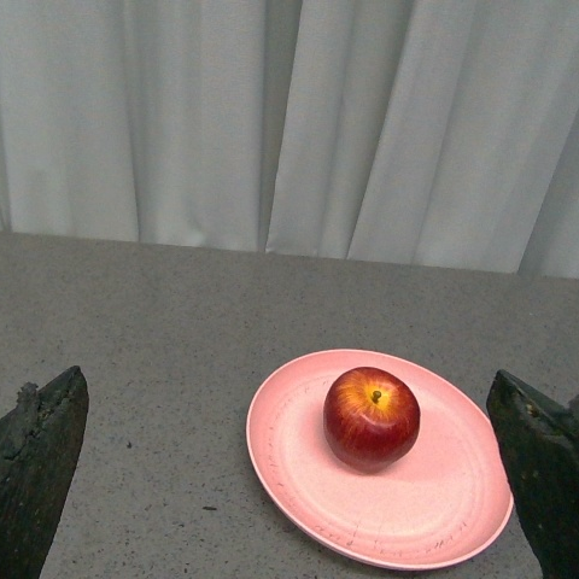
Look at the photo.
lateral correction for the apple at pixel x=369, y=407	Right: 9 cm.
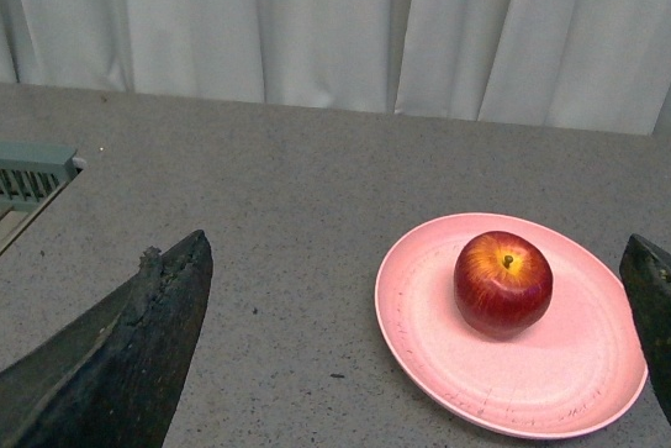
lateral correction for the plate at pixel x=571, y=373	Right: 15 cm.
